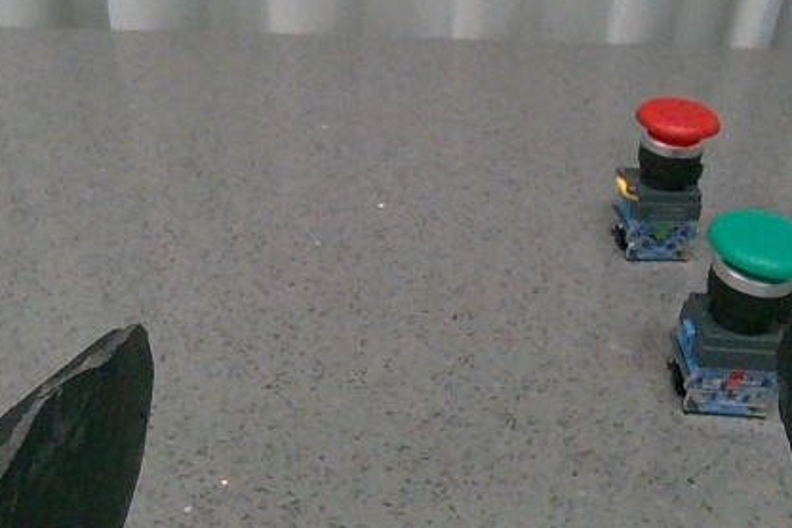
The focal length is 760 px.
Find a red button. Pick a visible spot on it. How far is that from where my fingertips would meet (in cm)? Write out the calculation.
Where the fingertips would meet: at (459, 321), depth ~ 10.2 cm
Red button: at (676, 122), depth ~ 34.8 cm
Forward = object depth - fingertip depth = 34.8 - 10.2 = 24.6 cm
Right of the fingertips ~ 12.5 cm
Down from the fingertips ~ -4.6 cm
Distance = sqrt(forward**2 + right**2 + down**2) = sqrt(24.6**2 + 12.5**2 + (-4.6)**2) = 28.0 cm
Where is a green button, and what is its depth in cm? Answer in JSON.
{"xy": [766, 246], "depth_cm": 26.0}
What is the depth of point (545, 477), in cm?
26.5
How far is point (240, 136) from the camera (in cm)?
50.1
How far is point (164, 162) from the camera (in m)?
0.47
